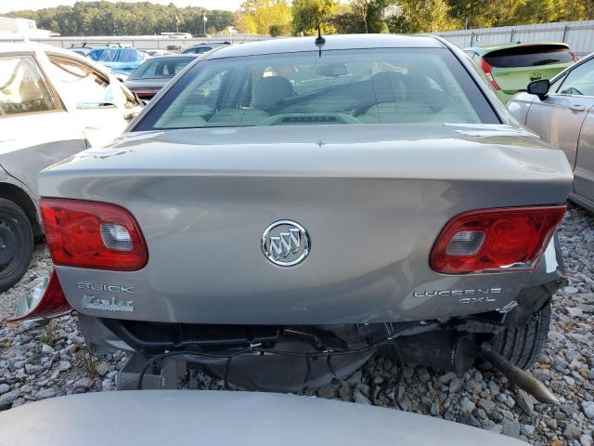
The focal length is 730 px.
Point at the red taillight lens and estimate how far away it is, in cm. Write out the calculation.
Position in the image: (495, 240)
Opposite edges: (430, 256), (562, 216)
Span in pixels = √((562 − 430)² + (256 − 216)²) = 138 px
Physical span ≈ 39.0 cm
Distance = focal length × physical span ÷ span in pixels = 730 × 39.0 ÷ 138 = 206.3 cm
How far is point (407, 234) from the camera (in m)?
2.007
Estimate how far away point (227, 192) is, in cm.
200.6
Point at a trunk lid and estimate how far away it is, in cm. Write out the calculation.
Position in the image: (315, 191)
Opposite edges: (47, 195), (563, 199)
Span in pixels = √((563 − 47)² + (199 − 195)²) = 516 px
Physical span ≈ 145.0 cm
Distance = focal length × physical span ÷ span in pixels = 730 × 145.0 ÷ 516 = 205.1 cm
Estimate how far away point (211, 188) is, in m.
2.012
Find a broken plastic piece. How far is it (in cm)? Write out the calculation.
Position in the image: (42, 301)
Opposite edges: (7, 321), (61, 289)
Span in pixels = √((61 − 7)² + (321 − 289)²) = 63 px
Physical span ≈ 20.9 cm
Distance = focal length × physical span ÷ span in pixels = 730 × 20.9 ÷ 63 = 242.2 cm
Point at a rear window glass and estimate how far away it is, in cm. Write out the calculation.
Position in the image: (323, 90)
Opposite edges: (148, 112), (476, 87)
Span in pixels = √((476 − 148)² + (112 − 87)²) = 329 px
Physical span ≈ 134.3 cm
Distance = focal length × physical span ÷ span in pixels = 730 × 134.3 ÷ 329 = 298.0 cm
